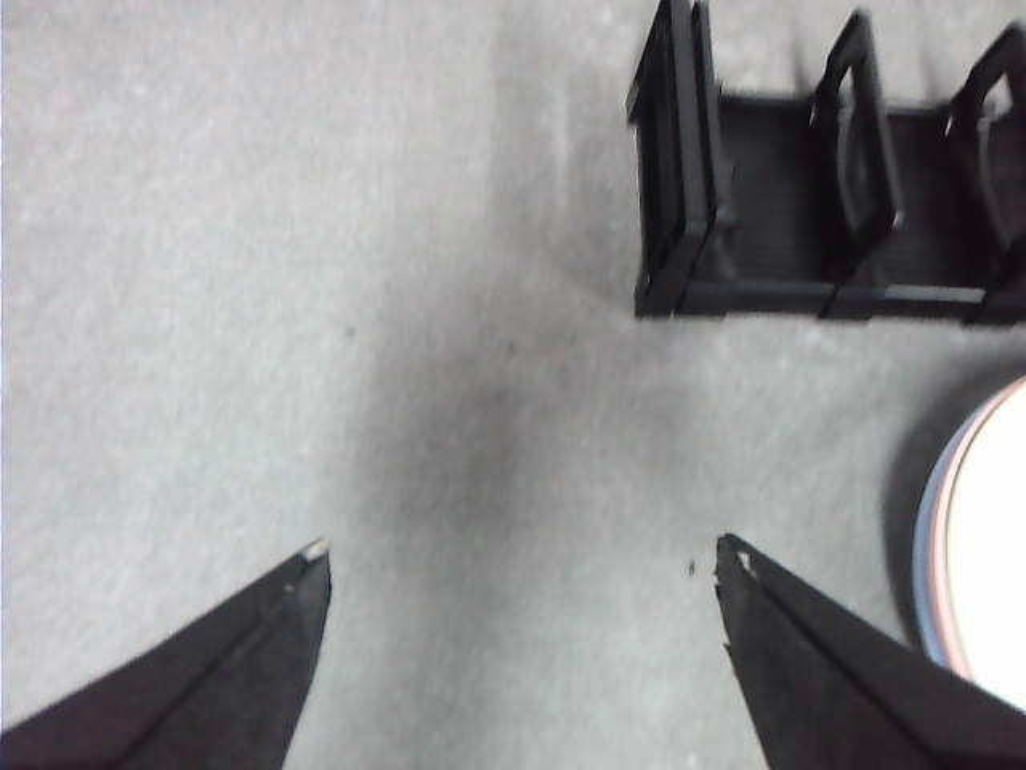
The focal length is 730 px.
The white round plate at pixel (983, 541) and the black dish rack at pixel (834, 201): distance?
170mm.

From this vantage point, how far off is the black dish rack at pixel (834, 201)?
356mm.

